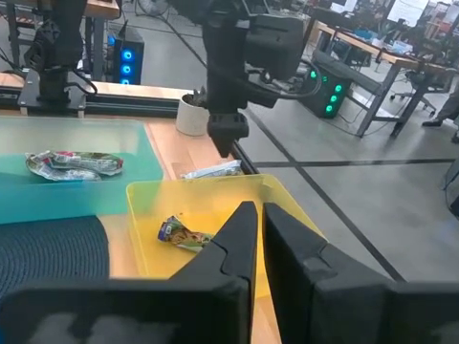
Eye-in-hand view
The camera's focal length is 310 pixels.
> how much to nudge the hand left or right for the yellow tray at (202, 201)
Left: 2.0 inches
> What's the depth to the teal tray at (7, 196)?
14.9 inches
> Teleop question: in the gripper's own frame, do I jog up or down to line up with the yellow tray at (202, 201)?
Down
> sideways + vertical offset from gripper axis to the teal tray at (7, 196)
Left: 11.1 inches / down: 4.3 inches
